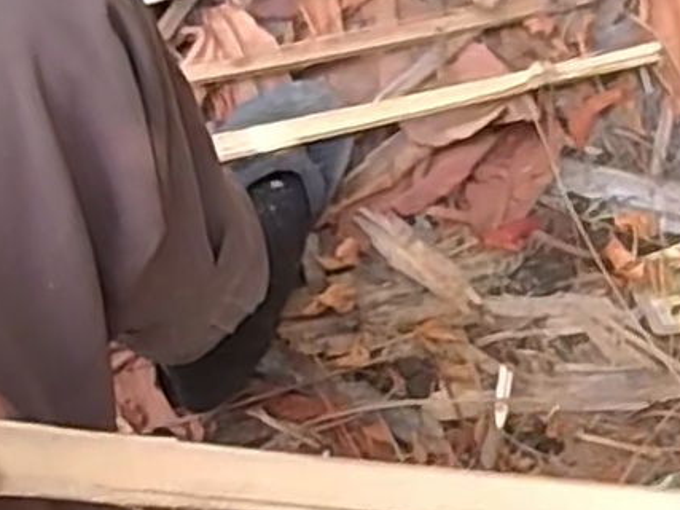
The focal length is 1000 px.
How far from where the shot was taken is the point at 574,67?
888 millimetres

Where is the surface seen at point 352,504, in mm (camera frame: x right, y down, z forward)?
(5, 80, 311)

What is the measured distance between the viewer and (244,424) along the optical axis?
2.659 feet

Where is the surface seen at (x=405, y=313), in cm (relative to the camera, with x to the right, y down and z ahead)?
(5.6, 5.0, 83.0)

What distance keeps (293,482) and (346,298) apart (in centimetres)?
48.5

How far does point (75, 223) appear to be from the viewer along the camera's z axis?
0.45 metres

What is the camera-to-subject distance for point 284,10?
0.99 meters

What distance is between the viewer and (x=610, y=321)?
2.699 ft

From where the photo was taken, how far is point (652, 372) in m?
0.80

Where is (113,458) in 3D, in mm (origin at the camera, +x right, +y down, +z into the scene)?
(-71, 65, 316)

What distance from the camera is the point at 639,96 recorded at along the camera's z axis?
89.6 centimetres

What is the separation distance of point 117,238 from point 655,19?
0.65m

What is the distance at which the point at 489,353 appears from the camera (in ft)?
2.73

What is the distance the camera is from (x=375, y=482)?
31.1cm
